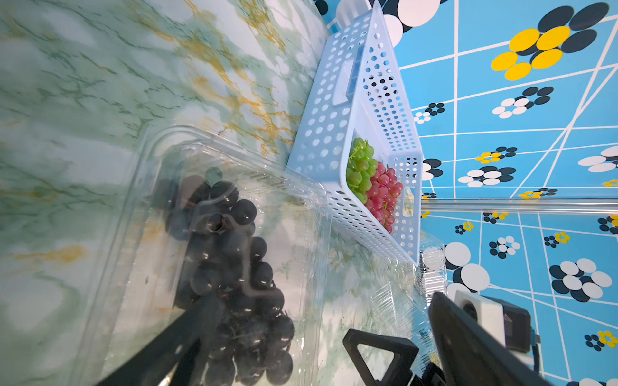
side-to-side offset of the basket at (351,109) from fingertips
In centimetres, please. Right: 3.0 cm.
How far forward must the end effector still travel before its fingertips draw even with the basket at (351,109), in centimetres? 15.0 cm.
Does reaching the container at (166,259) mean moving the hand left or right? Left.
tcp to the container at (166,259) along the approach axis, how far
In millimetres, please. 45 mm.
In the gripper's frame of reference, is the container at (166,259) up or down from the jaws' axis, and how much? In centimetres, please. Down: 2.2 cm.
